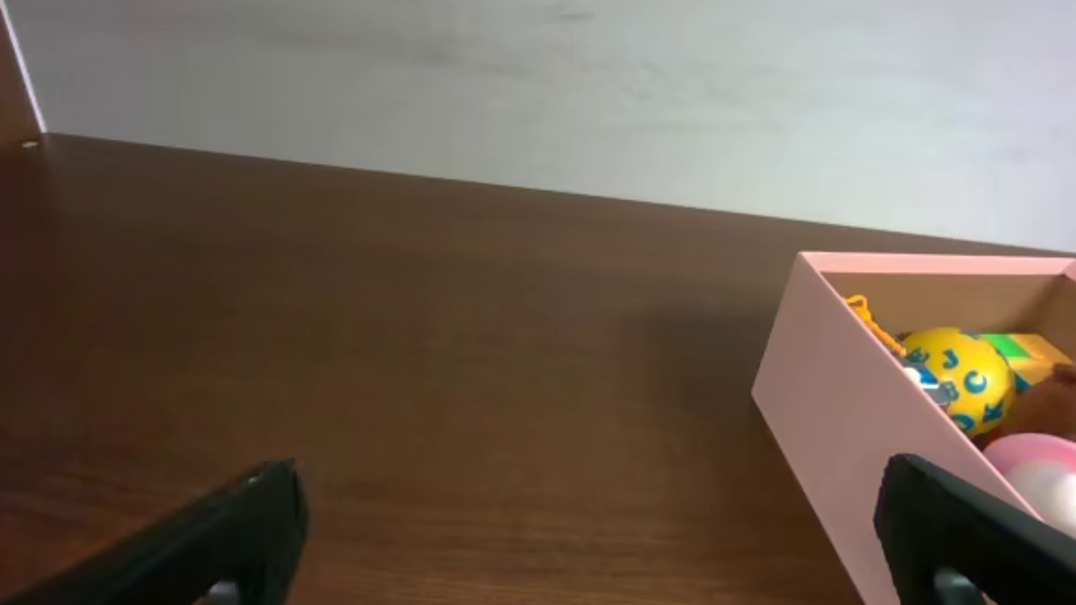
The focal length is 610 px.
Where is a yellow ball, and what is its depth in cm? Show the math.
Position in the image: (957, 355)
Opposite edges: (934, 328), (1001, 421)
Span in the image = sqrt((1001 - 934)^2 + (421 - 328)^2) = 115 px
Real span: about 6.0 cm
Distance = focal length * real span / span in the image = 610 * 6.0 / 115 = 31.8 cm
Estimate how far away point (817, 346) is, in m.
0.31
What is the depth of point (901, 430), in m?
0.25
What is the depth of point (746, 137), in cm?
59.8
